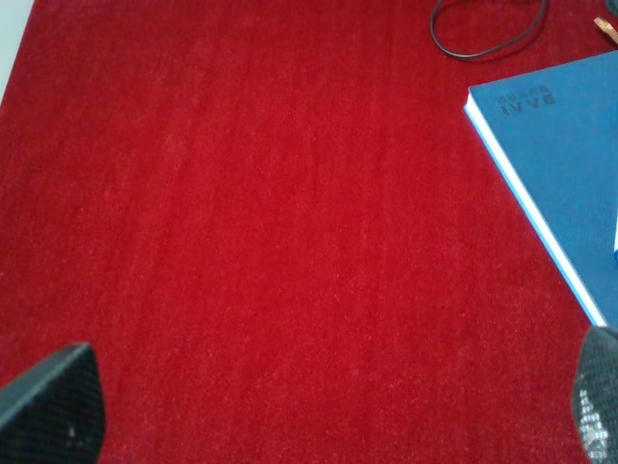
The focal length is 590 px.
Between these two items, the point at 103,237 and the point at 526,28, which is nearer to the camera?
the point at 103,237

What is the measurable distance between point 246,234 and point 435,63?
210 millimetres

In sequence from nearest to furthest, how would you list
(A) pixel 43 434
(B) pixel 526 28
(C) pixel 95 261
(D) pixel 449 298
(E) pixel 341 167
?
(A) pixel 43 434 < (D) pixel 449 298 < (C) pixel 95 261 < (E) pixel 341 167 < (B) pixel 526 28

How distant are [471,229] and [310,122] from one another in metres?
0.145

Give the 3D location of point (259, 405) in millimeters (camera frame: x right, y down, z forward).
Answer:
(-29, 102, 343)

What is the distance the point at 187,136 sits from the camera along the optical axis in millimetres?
446

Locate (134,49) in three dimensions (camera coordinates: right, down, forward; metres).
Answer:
(-0.145, -0.150, 0.495)

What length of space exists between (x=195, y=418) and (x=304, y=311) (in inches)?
3.53

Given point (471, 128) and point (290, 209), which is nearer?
point (290, 209)

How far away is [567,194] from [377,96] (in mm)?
158

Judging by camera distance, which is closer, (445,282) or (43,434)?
(43,434)

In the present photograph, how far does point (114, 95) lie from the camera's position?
470mm

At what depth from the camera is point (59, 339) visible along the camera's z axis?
0.369 m

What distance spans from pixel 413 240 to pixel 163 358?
0.177 meters

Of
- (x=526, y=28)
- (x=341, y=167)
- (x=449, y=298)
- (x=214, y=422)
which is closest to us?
(x=214, y=422)

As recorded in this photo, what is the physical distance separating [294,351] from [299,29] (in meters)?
0.280

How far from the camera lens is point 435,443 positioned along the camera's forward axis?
328 mm

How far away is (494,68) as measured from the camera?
1.524 feet

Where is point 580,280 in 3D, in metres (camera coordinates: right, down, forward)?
(0.164, 0.031, 0.356)

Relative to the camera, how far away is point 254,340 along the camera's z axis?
0.363 meters

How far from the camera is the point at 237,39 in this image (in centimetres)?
49.6

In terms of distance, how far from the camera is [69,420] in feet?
0.340

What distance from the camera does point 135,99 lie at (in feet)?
1.533
